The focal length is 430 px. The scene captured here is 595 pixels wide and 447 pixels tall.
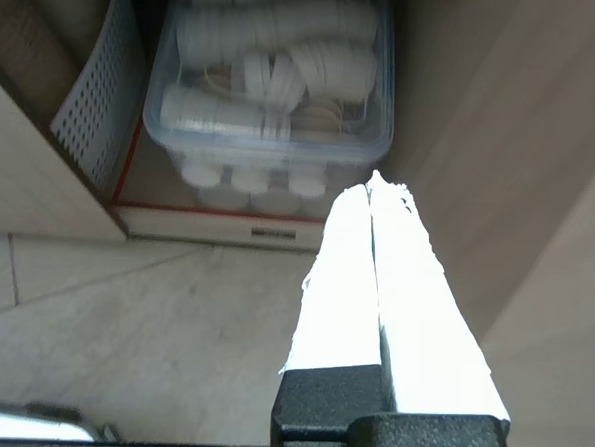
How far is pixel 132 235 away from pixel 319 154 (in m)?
0.433

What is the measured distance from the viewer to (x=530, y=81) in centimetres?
25.0

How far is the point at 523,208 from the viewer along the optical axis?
0.849ft

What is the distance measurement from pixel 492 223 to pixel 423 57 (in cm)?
26.9

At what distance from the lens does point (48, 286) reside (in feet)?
2.476

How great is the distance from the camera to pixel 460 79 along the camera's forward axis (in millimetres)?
366

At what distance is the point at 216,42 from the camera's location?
61.5 centimetres

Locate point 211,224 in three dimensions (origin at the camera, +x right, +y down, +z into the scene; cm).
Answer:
(-13.6, 0.2, 71.0)

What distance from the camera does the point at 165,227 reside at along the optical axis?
0.730m

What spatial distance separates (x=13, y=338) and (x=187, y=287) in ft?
0.894

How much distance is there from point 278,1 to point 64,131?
34.6 cm

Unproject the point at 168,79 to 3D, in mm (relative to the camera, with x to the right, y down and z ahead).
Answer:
(-165, -186, 570)

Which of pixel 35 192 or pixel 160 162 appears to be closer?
pixel 35 192

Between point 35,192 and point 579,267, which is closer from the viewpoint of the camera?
point 579,267

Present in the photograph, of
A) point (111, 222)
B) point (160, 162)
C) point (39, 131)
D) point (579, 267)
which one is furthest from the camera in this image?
point (160, 162)

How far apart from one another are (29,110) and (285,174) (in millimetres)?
308

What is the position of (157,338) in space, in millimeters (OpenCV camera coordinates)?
(-225, 186, 725)

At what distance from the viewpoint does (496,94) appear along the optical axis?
295 mm

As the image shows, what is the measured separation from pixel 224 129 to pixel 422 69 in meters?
0.245

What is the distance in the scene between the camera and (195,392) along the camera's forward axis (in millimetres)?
692

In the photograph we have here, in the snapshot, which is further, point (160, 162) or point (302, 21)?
point (160, 162)

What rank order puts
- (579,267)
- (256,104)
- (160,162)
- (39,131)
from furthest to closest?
(160,162) > (256,104) > (39,131) > (579,267)

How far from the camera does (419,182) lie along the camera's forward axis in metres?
0.476
